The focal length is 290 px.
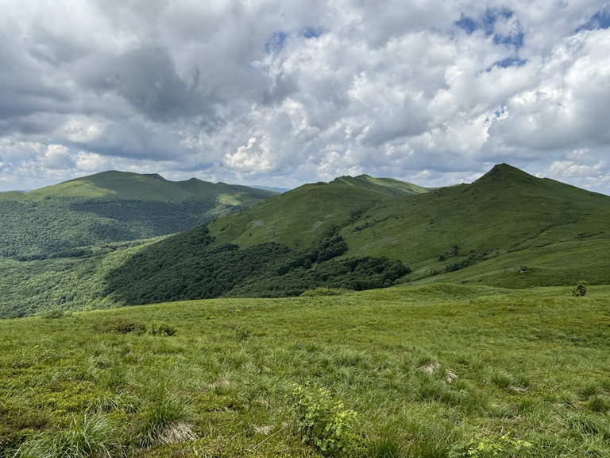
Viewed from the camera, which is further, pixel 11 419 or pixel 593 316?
pixel 593 316

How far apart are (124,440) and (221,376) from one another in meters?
4.96

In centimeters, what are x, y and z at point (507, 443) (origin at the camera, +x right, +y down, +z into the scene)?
(461, 486, 665)

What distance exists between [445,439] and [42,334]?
24260 millimetres

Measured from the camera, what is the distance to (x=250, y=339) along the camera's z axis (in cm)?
1984

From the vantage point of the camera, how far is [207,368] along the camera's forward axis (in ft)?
38.4

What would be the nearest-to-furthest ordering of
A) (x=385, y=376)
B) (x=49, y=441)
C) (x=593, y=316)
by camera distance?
(x=49, y=441) < (x=385, y=376) < (x=593, y=316)

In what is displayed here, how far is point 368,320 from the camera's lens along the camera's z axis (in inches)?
1260

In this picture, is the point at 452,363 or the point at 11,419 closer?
the point at 11,419

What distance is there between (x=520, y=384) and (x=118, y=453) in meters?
15.4

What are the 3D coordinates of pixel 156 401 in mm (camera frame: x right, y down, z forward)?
(-3875, 4474, 7621)

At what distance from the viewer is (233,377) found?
34.9 ft

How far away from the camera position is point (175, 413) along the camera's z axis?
6465mm

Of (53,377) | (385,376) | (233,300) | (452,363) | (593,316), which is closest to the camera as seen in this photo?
(53,377)

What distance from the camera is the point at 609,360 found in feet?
59.5

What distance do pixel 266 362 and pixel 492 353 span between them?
1461 centimetres

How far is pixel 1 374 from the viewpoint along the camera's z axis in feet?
30.1

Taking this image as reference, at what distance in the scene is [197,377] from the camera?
33.2ft

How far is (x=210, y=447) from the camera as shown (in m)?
5.70

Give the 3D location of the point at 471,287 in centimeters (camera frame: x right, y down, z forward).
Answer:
(3187, 1118, 5609)

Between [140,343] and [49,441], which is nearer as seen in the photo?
[49,441]

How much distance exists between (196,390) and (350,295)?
5300 cm

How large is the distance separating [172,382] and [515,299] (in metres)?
44.3
